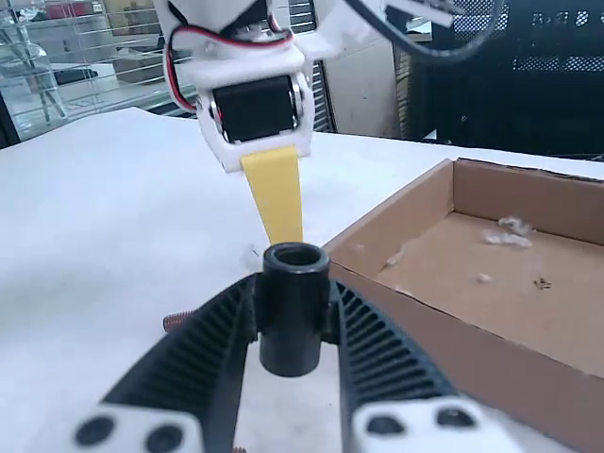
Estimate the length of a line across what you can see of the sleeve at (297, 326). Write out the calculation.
Real size ≈ 4.0 cm
Opposite edges: (289, 242), (302, 375)
Size in pixels = √((302 - 289)² + (375 - 242)²) = 134 px
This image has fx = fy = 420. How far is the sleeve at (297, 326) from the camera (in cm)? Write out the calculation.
Distance = focal length × real size / size in pixels = 420 × 4.0 / 134 = 12.5 cm
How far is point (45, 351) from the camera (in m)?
0.229
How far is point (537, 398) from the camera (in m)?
0.159
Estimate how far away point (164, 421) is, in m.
0.071
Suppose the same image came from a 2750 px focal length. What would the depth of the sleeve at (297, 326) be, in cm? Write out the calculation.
Distance = focal length × real size / size in pixels = 2750 × 4.0 / 134 = 82.1 cm
